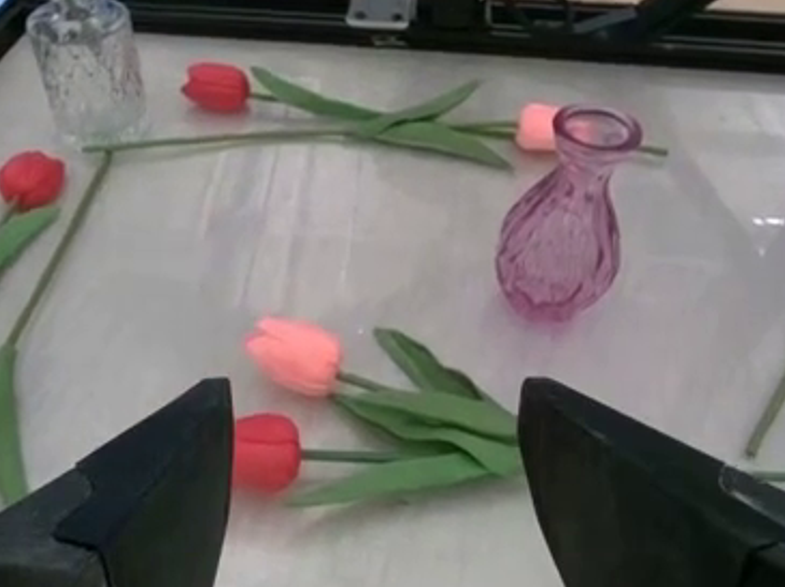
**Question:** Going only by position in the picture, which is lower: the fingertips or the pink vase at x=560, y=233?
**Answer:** the fingertips

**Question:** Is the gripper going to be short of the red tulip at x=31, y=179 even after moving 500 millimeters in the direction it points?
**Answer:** no

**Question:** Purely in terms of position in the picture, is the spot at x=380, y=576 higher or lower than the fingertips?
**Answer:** lower

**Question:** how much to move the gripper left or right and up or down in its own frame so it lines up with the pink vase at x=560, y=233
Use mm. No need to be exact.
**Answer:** 107 to the right and 31 down

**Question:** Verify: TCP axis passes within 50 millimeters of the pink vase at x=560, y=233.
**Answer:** no

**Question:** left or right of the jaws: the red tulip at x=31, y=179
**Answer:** left

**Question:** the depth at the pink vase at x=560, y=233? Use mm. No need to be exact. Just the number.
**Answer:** 332

